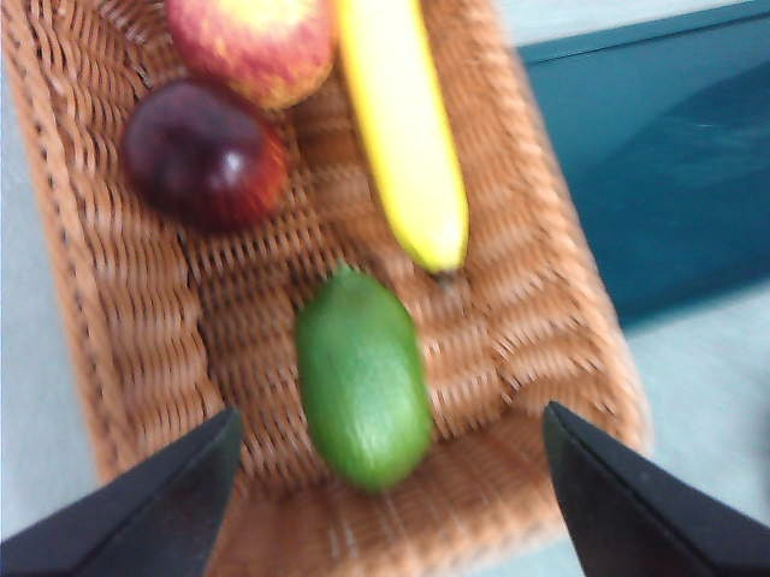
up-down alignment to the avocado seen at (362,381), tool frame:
down: 3.1 cm
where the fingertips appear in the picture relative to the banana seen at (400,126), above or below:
below
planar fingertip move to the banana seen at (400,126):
right: 0.2 cm and up: 5.4 cm
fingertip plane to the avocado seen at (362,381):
7.1 cm
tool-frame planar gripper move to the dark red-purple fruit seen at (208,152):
left: 7.0 cm and up: 4.7 cm
